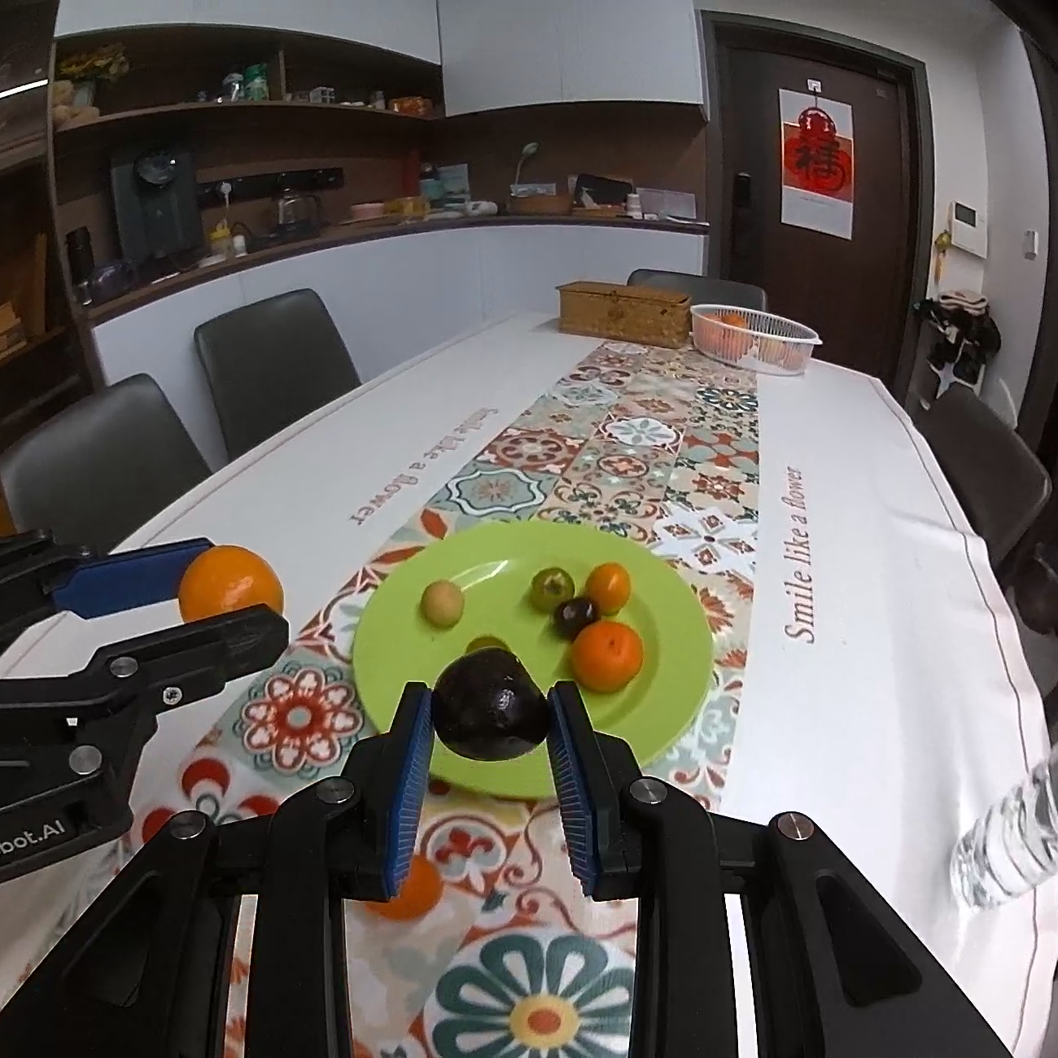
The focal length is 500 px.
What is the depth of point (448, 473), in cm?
49.7
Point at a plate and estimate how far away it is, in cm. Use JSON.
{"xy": [679, 684], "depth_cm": 26.1}
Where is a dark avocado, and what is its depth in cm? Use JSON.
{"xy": [493, 714], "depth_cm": 10.8}
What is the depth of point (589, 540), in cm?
36.5
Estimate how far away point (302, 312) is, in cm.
103.3
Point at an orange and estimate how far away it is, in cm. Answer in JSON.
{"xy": [231, 583], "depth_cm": 12.6}
